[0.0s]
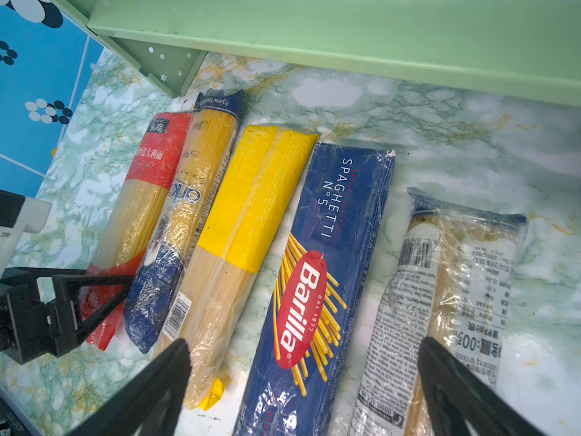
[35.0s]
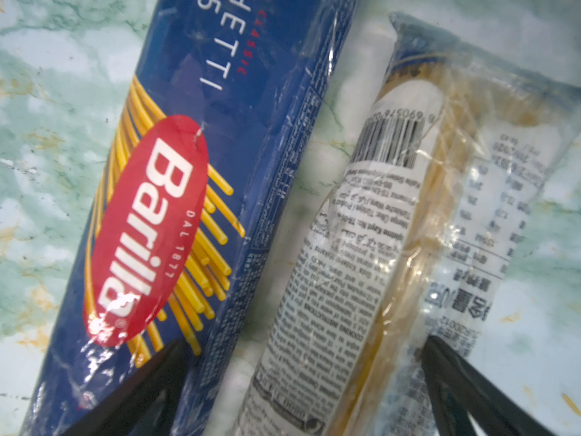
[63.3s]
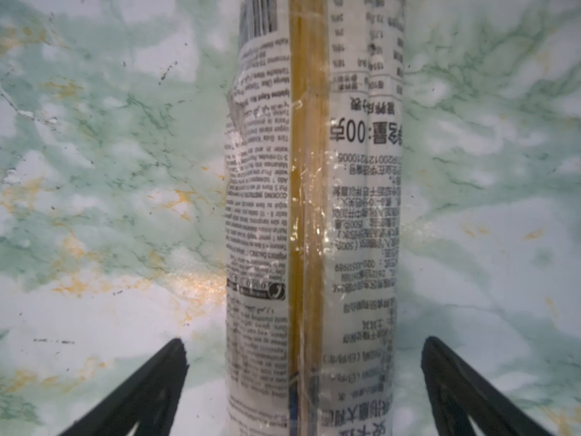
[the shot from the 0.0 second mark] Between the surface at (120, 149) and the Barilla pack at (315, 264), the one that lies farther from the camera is the surface at (120, 149).
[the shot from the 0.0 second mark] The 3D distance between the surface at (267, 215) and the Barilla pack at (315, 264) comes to 71 mm.
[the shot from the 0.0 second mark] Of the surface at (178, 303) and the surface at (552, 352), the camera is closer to the surface at (552, 352).
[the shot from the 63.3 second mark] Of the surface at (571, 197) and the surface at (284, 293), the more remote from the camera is the surface at (571, 197).
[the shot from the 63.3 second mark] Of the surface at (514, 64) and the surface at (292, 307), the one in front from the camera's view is the surface at (292, 307).
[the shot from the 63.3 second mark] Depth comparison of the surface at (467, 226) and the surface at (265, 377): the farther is the surface at (467, 226).
